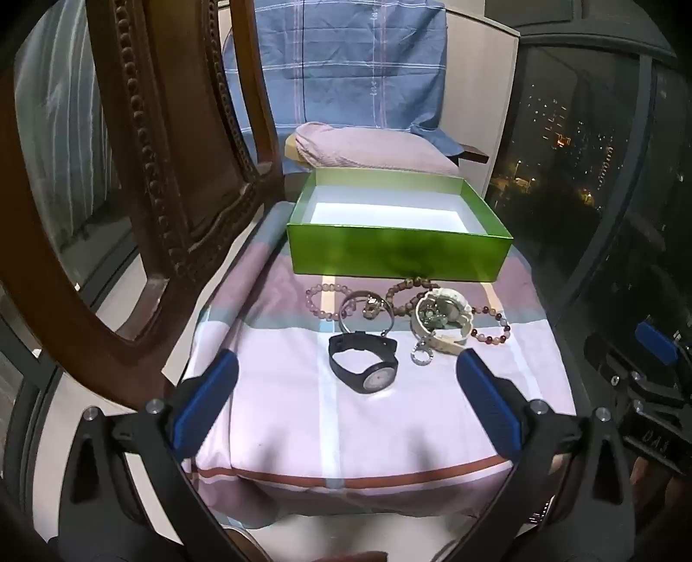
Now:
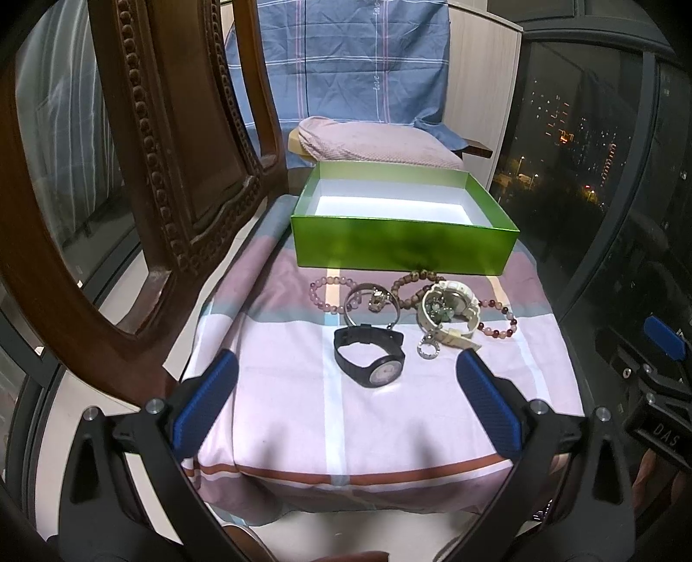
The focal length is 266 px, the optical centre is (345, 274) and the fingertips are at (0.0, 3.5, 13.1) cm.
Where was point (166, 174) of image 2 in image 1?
[163, 182]
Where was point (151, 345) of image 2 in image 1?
[149, 351]
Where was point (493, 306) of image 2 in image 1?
[486, 312]
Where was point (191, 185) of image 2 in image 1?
[188, 192]
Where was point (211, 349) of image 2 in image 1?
[209, 354]
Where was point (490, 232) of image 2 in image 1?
[484, 239]
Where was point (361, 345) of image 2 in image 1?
[355, 351]
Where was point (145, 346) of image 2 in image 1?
[144, 352]
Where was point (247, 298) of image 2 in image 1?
[243, 305]
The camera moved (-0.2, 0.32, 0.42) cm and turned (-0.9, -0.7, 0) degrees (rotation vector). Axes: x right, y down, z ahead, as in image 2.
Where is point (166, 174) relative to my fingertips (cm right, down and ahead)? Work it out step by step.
In image 1: (163, 182)
Lens distortion: too large to triangulate
Estimated depth: about 15.8 cm
Right of the camera: about -13.7 cm
Down from the camera: about -7.6 cm
Offset = (right, down, depth) - fingertips = (-13.7, -7.6, 15.8) - (0.0, 3.5, 13.1) = (-13.7, -11.1, 2.7) cm
Between the fingers? no
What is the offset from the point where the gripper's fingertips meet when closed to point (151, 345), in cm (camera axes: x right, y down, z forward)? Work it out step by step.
In image 1: (149, 351)
Lens distortion: too large to triangulate
Estimated depth: about 14.3 cm
Right of the camera: about -13.5 cm
Down from the camera: about 5.0 cm
Offset = (right, down, depth) - fingertips = (-13.5, 5.0, 14.3) - (0.0, 3.5, 13.1) = (-13.5, 1.5, 1.2) cm
Between the fingers? no
